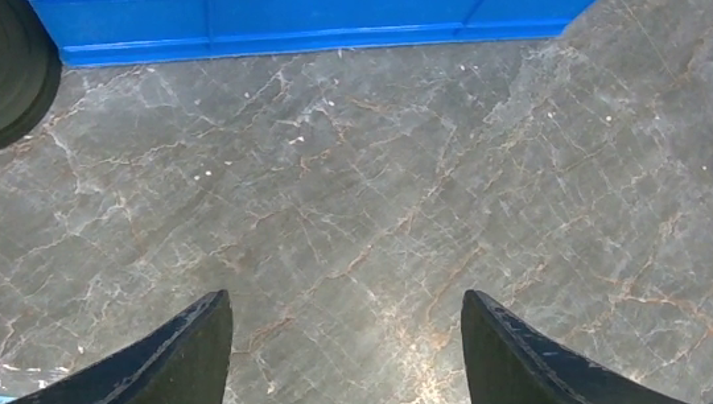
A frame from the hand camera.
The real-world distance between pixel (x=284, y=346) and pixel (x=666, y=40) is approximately 36.7 cm.
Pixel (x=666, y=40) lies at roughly 44.4 cm from the camera.
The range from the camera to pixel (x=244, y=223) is 34.2 cm.
